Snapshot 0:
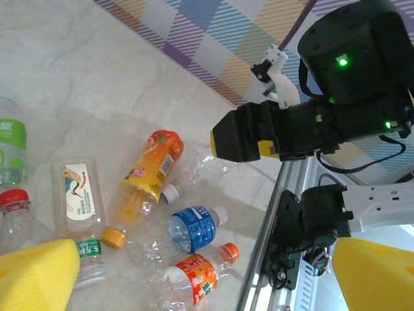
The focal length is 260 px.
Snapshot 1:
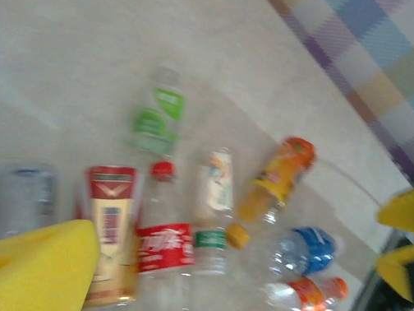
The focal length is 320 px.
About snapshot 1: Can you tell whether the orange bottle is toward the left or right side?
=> right
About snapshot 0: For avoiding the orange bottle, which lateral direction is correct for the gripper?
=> right
